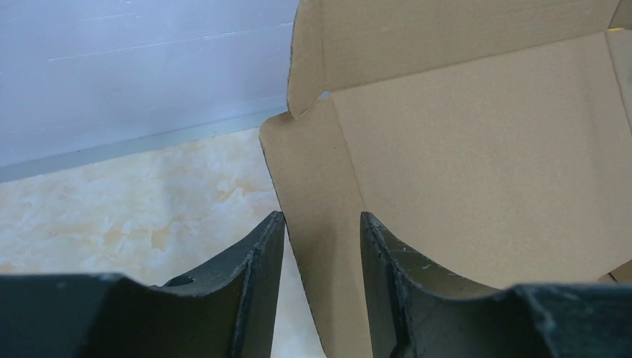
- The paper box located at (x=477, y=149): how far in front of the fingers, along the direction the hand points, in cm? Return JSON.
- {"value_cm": 7.0}
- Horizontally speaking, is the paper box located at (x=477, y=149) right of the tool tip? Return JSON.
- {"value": true}
